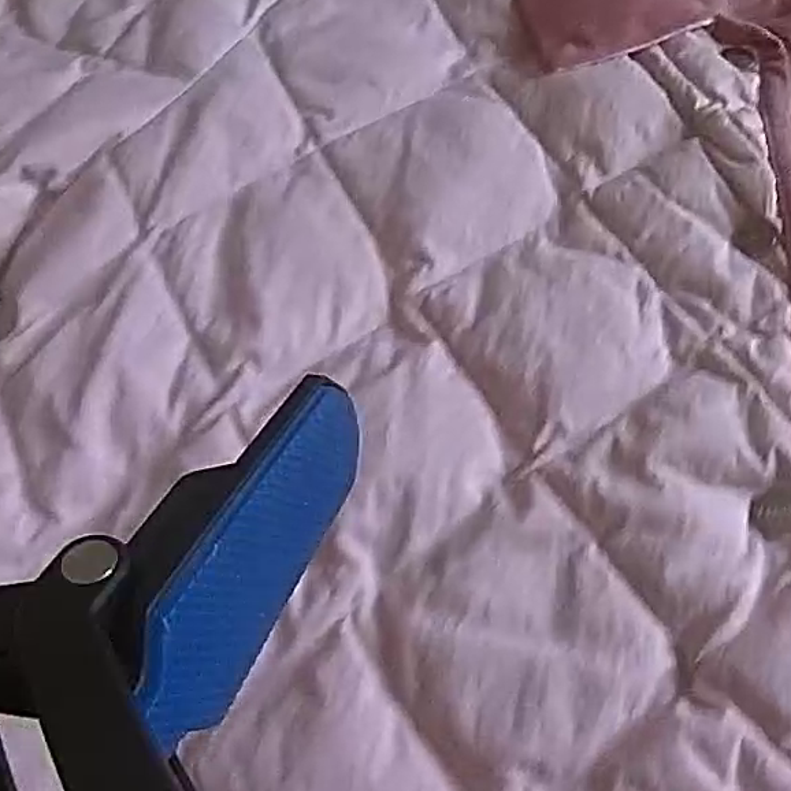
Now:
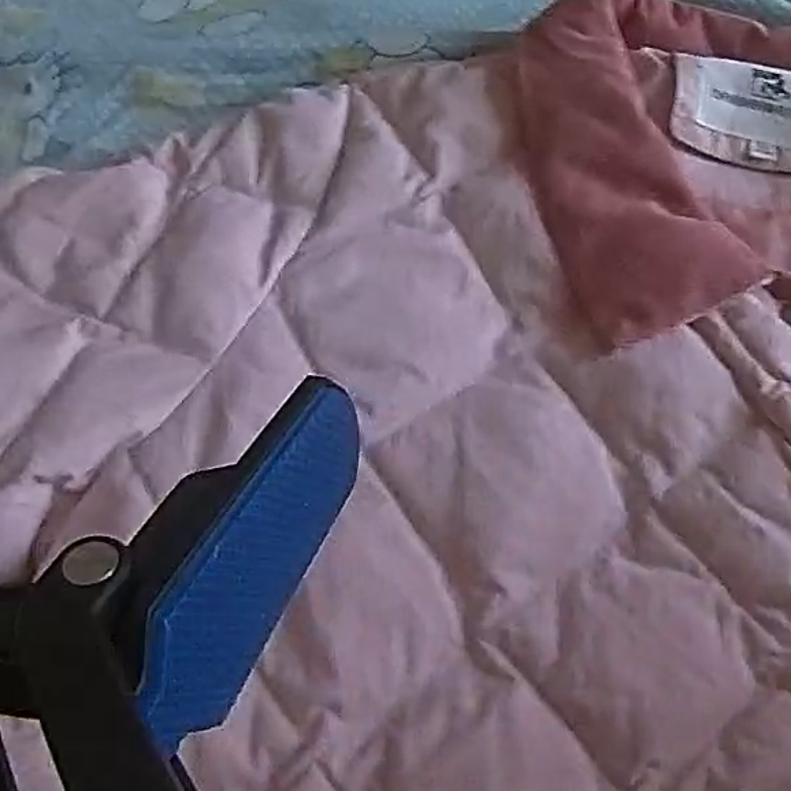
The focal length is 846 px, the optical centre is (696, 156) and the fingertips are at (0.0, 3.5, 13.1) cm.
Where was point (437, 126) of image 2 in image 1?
out of view
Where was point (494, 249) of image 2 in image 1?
out of view
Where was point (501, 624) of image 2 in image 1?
[426, 292]
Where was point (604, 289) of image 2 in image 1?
[551, 20]
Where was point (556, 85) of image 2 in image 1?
out of view
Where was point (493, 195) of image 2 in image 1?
out of view
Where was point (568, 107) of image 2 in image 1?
out of view
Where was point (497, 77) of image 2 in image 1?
out of view
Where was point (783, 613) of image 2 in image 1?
[706, 300]
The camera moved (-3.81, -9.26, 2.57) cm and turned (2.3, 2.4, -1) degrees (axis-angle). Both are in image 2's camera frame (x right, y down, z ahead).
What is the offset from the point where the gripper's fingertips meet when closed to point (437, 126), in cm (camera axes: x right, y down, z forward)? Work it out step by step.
Match in image 1: out of view, so can't triangulate
Depth by eye ≈ 34.0 cm
Right of the camera ≈ -10.8 cm
Down from the camera ≈ -1.3 cm
Offset = (right, down, depth) - fingertips = (-10.8, -1.3, 34.0) - (0.0, 3.5, 13.1) = (-10.8, -4.8, 20.9) cm
Between the fingers? no
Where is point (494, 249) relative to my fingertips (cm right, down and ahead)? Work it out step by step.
Match in image 1: out of view, so can't triangulate
Depth by eye ≈ 31.7 cm
Right of the camera ≈ -7.8 cm
Down from the camera ≈ 3.6 cm
Offset = (right, down, depth) - fingertips = (-7.8, 3.6, 31.7) - (0.0, 3.5, 13.1) = (-7.8, 0.1, 18.6) cm
Between the fingers? no
